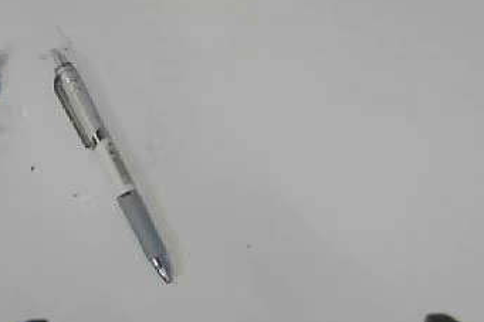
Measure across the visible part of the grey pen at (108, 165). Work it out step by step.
Real size ≈ 15.2 cm
Opposite edges: (51, 51), (167, 283)
Apparent size = √((167 - 51)² + (283 - 51)²) = 259 px
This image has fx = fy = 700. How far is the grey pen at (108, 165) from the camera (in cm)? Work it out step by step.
Distance = focal length × real size / apparent size = 700 × 15.2 / 259 = 41.1 cm
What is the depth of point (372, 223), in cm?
39.7
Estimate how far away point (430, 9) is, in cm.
41.0
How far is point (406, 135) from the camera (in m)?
0.40
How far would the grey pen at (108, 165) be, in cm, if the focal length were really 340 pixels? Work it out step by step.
Distance = focal length × real size / apparent size = 340 × 15.2 / 259 = 20.0 cm
